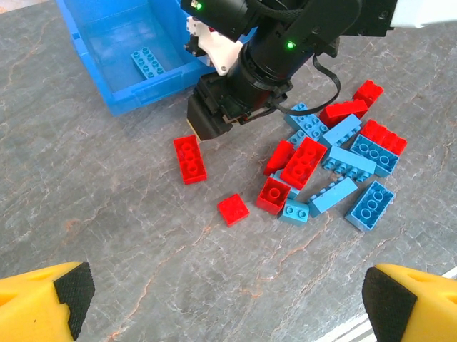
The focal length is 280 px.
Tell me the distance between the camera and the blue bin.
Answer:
Approximately 492 mm
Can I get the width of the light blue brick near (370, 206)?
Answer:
Approximately 36 mm
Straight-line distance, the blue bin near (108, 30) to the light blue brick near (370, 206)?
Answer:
Approximately 512 mm
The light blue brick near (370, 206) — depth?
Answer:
Approximately 376 mm
